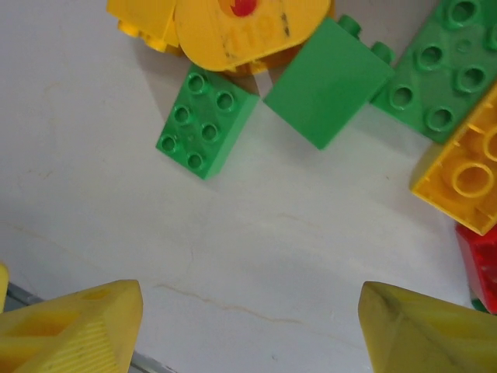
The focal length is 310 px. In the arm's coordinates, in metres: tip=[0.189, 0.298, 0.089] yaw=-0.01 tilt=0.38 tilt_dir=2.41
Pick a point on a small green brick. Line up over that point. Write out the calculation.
Small green brick: at (206, 121)
Where the gripper would land: (291, 221)
Offset right in the picture ≈ -0.039 m
Offset up in the picture ≈ 0.052 m
Picture right, in the arm's axes = (cos(yaw), sin(yaw)) = (cos(-0.01), sin(-0.01)) = (1.000, -0.010)
Picture up, in the arm's axes = (-sin(yaw), cos(yaw)) = (0.010, 1.000)
Move = offset right × picture right + offset up × picture up = -0.039 × (1.000, -0.010) + 0.052 × (0.010, 1.000) = (-0.038, 0.052) m
Goal = tip + move = (0.189, 0.298) + (-0.038, 0.052) = (0.151, 0.350) m
Distance to move = √((-0.038)² + 0.052²) = 0.064 m
Lined up before moving (within 0.02 m)? 0.064 ≥ 0.02, so no
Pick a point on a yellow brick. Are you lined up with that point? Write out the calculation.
Yellow brick: at (466, 175)
Where the gripper would land: (291, 221)
Offset right in the picture ≈ 0.071 m
Offset up in the picture ≈ 0.032 m
Picture right, in the arm's axes = (cos(yaw), sin(yaw)) = (cos(-0.01), sin(-0.01)) = (1.000, -0.010)
Picture up, in the arm's axes = (-sin(yaw), cos(yaw)) = (0.010, 1.000)
Move = offset right × picture right + offset up × picture up = 0.071 × (1.000, -0.010) + 0.032 × (0.010, 1.000) = (0.071, 0.031) m
Goal = tip + move = (0.189, 0.298) + (0.071, 0.031) = (0.260, 0.329) m
Distance to move = √(0.071² + 0.031²) = 0.077 m
Lined up (within 0.02 m)? 0.077 ≥ 0.02, so no
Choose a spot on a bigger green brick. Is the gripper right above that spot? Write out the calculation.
Bigger green brick: at (330, 81)
Where the gripper would land: (291, 221)
Offset right in the picture ≈ 0.017 m
Offset up in the picture ≈ 0.066 m
Picture right, in the arm's axes = (cos(yaw), sin(yaw)) = (cos(-0.01), sin(-0.01)) = (1.000, -0.010)
Picture up, in the arm's axes = (-sin(yaw), cos(yaw)) = (0.010, 1.000)
Move = offset right × picture right + offset up × picture up = 0.017 × (1.000, -0.010) + 0.066 × (0.010, 1.000) = (0.018, 0.066) m
Goal = tip + move = (0.189, 0.298) + (0.018, 0.066) = (0.207, 0.364) m
Distance to move = √(0.018² + 0.066²) = 0.068 m
Lined up (within 0.02 m)? 0.068 ≥ 0.02, so no
